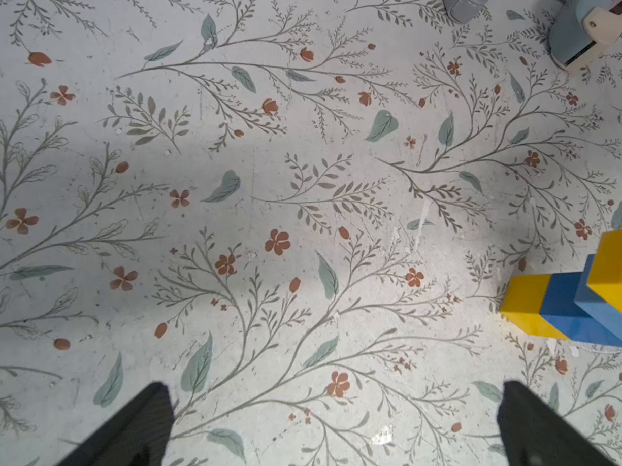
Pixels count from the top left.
[INFO] pre-approach TCP alignment for the light-blue stapler at (605, 3): Right: 10.6 inches / up: 4.0 inches.
[INFO] the blue brick at (561, 311) sideways correction: Right: 5.9 inches.
[INFO] the light-blue stapler at (605, 3) z distance from camera: 13.2 inches.
